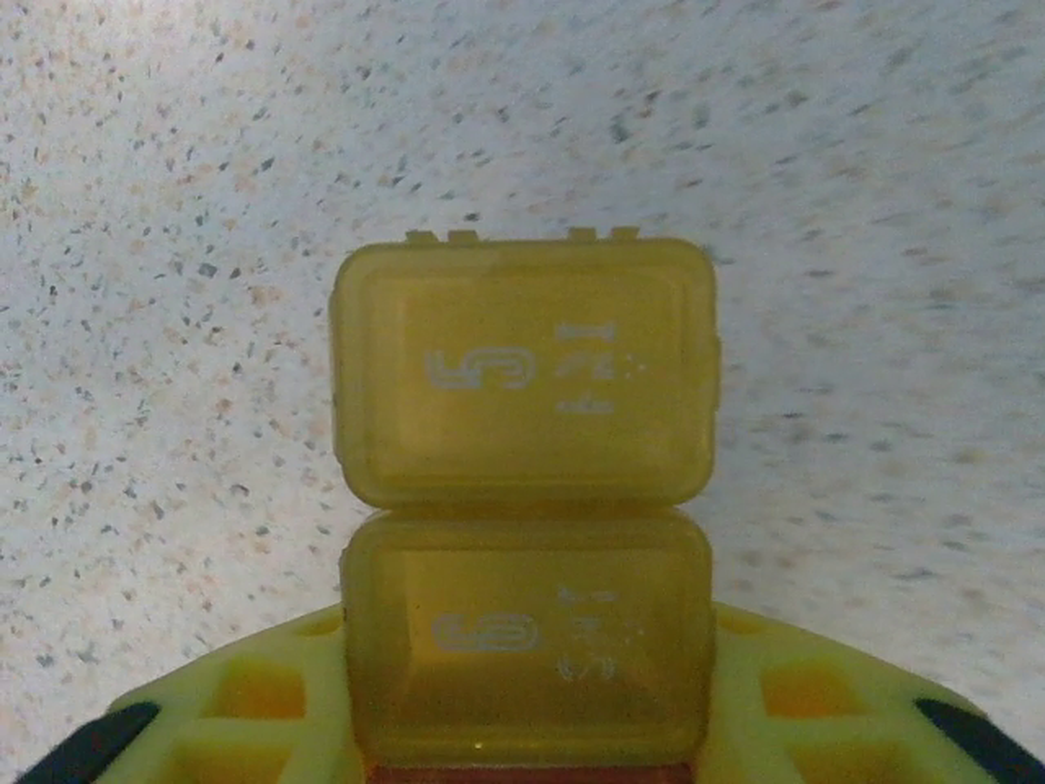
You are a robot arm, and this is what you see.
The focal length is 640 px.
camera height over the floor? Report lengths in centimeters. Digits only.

12.5

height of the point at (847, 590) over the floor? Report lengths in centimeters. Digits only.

0.0

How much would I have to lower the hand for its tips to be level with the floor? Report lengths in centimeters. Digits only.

3.0

